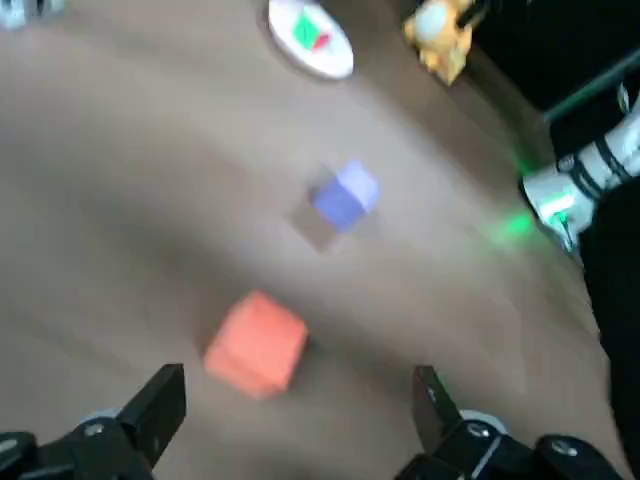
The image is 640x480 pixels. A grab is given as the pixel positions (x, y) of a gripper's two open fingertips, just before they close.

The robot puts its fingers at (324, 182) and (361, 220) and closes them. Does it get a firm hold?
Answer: Yes

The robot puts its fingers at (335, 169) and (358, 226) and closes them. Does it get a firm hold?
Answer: Yes

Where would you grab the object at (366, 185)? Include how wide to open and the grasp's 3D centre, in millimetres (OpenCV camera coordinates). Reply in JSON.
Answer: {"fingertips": [[326, 174], [366, 216]], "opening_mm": 80, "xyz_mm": [35, -68, 535]}

